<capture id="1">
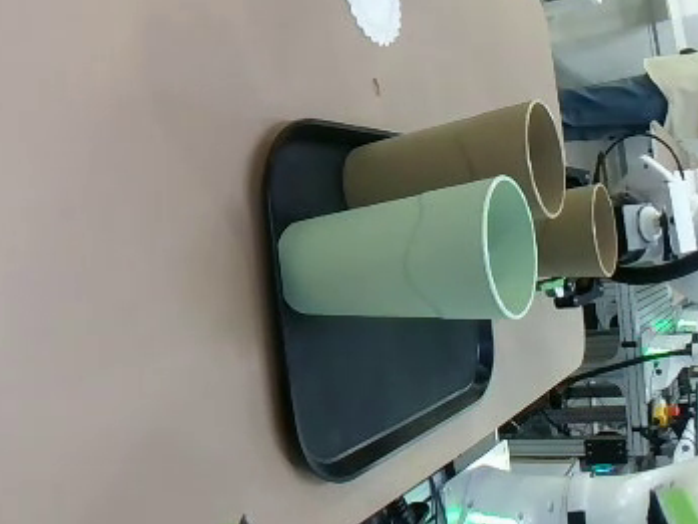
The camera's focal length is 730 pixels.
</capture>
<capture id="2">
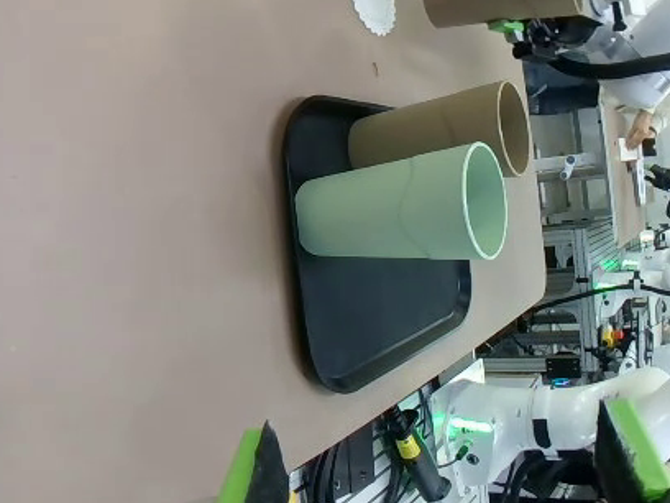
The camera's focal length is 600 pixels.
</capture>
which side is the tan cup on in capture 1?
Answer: right
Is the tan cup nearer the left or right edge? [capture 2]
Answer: right
